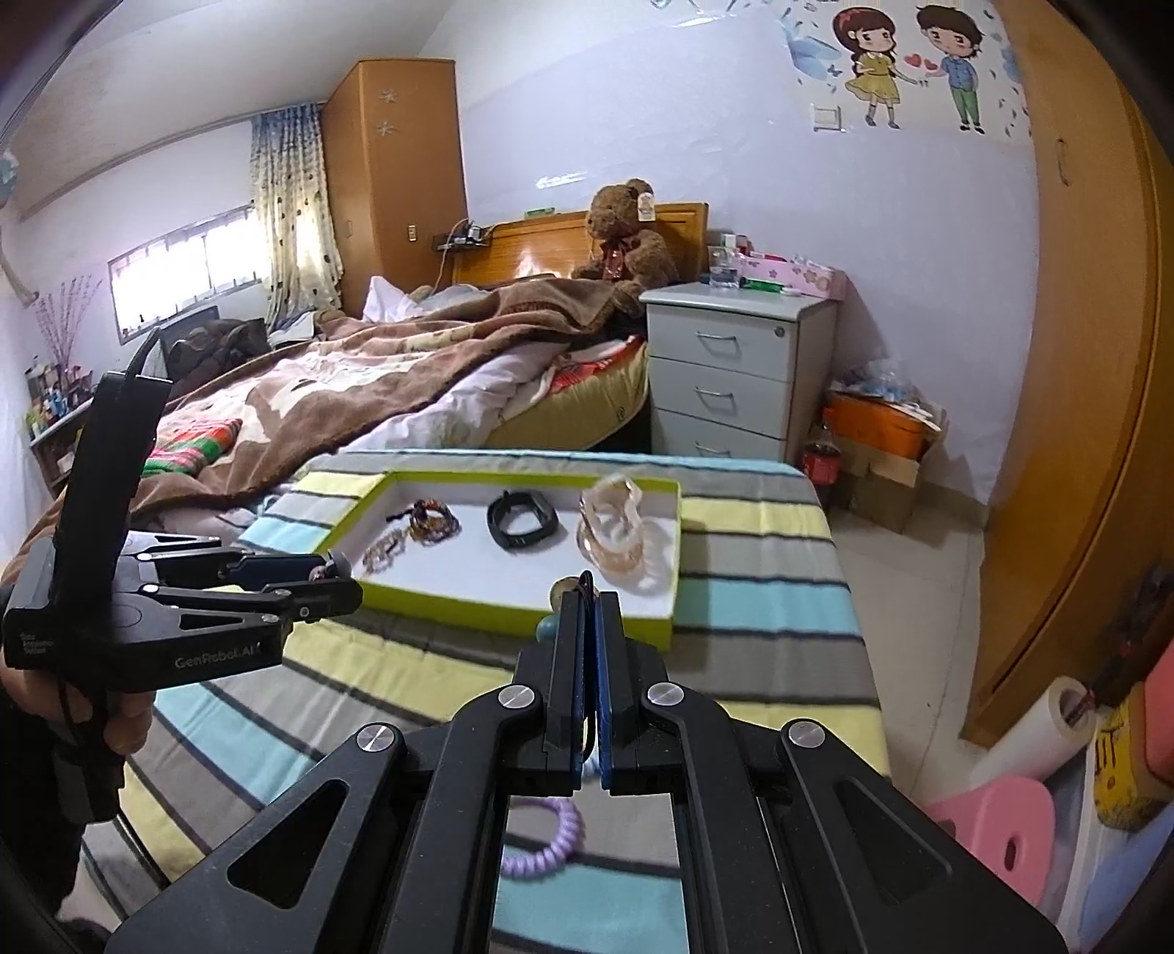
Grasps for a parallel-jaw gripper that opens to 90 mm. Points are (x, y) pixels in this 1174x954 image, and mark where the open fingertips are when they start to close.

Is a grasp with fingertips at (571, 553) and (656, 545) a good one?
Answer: Yes

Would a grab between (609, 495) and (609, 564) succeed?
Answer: No

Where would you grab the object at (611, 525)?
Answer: [[566, 533], [653, 530]]

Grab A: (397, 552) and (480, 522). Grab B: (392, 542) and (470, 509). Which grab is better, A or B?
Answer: B

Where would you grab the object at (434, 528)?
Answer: [[395, 532], [475, 512]]

